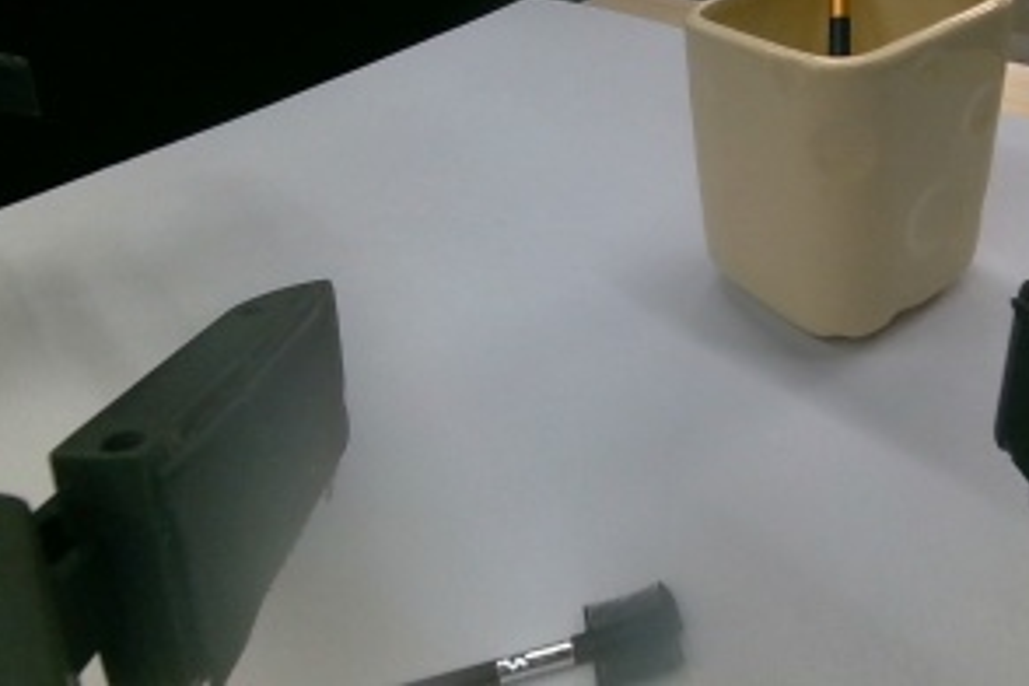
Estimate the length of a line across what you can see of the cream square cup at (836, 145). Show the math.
Physical span ≈ 9.6 cm
Edges: (698, 145), (992, 145)
Span in pixels = 992 - 698 = 294 px
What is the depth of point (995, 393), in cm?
24.4
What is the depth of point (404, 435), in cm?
27.4
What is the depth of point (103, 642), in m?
0.06
